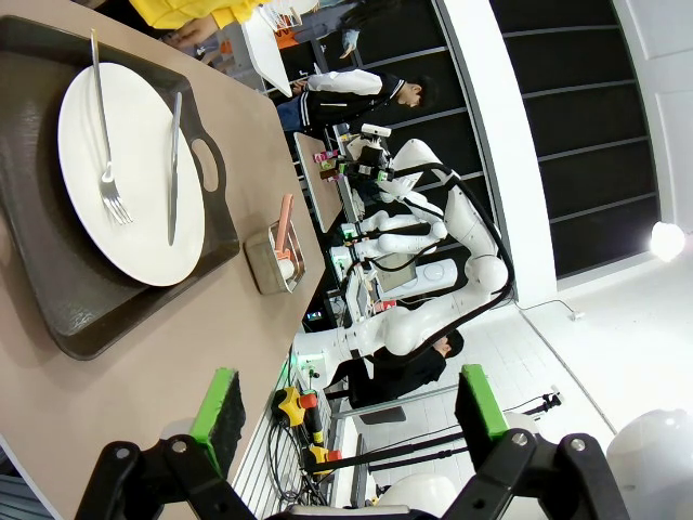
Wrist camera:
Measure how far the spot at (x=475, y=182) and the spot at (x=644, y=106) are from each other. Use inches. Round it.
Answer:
106 inches
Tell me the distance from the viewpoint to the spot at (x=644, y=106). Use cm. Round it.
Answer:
380 centimetres
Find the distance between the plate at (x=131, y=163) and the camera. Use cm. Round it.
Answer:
37 centimetres
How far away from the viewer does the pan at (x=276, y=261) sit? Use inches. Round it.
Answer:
26 inches
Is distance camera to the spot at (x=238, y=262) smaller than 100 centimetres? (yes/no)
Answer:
yes
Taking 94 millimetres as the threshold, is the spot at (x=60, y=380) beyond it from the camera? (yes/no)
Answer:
yes
